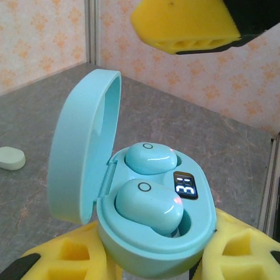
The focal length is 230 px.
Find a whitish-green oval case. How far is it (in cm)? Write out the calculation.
Pixel: (8, 158)
Edge pixels: (5, 169), (11, 147)
Size in pixels = sqrt((11 - 5)^2 + (169 - 147)^2) = 23 px
Real size ≈ 4.5 cm
Depth = focal length * real size / size in pixels = 230 * 4.5 / 23 = 45.0 cm
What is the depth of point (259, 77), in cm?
66.5
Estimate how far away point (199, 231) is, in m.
0.066
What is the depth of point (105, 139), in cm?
9.5
